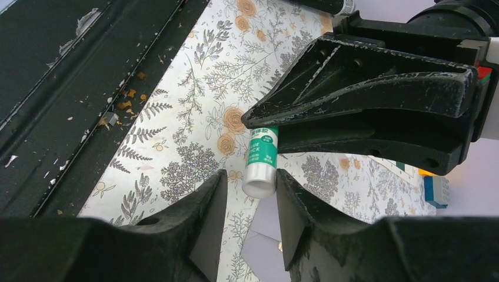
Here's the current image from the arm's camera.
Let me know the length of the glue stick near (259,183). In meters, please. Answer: I'd say 0.045 meters.
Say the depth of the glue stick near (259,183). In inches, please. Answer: The depth is 5.7 inches.
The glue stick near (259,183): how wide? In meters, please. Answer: 0.018 meters wide.
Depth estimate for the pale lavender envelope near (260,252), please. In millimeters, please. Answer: It's about 337 millimeters away.
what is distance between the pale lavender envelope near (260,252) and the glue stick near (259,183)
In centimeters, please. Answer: approx 22.9 centimeters
